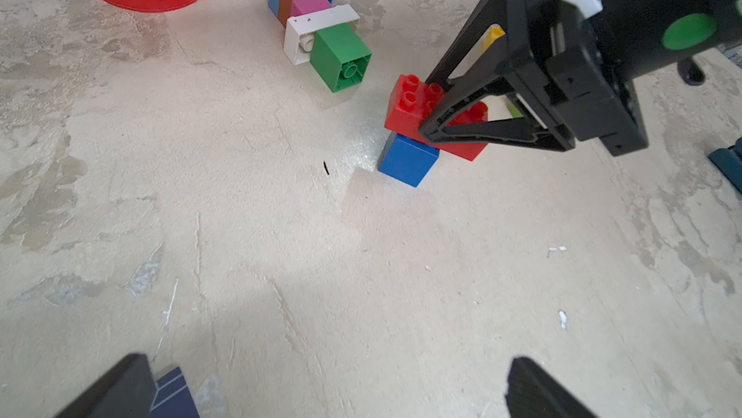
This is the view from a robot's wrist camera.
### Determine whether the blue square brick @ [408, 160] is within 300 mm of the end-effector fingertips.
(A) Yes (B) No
A

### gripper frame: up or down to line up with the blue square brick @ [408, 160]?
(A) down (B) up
A

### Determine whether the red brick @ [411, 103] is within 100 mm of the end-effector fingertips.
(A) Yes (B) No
B

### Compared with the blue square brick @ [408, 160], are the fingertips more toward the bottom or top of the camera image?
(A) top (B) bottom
B

